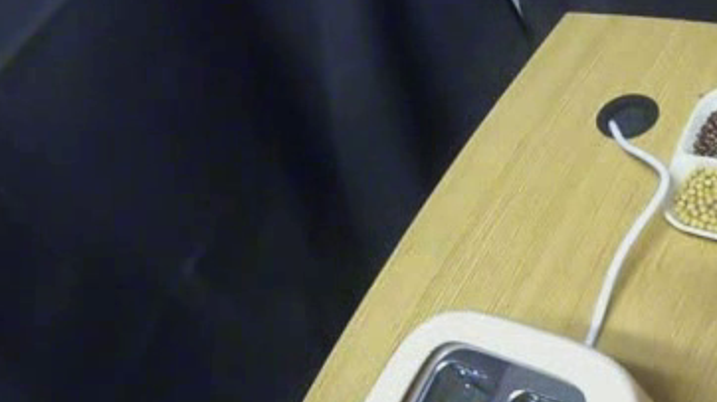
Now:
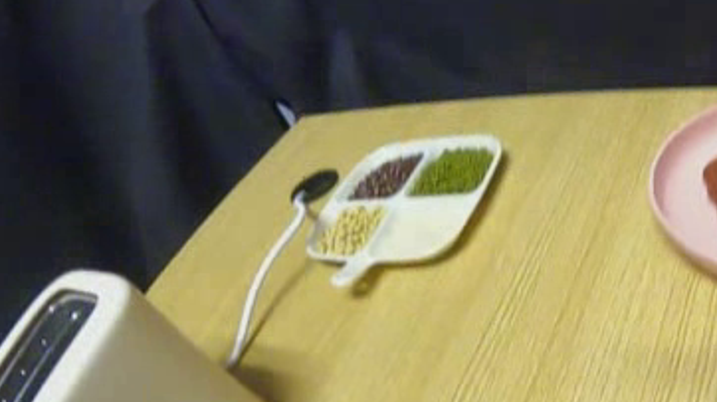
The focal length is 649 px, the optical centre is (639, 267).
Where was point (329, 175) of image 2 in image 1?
[641, 103]
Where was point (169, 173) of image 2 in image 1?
[375, 62]
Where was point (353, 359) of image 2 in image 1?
out of view
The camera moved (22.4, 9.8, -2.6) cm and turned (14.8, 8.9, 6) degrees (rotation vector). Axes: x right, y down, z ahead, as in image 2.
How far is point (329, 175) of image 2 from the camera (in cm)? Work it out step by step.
In image 1: (641, 103)
Lens distortion: too large to triangulate
Estimated depth ≈ 61.4 cm
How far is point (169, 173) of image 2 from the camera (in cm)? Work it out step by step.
In image 1: (375, 62)
Lens distortion: too large to triangulate
Estimated depth ≈ 81.6 cm
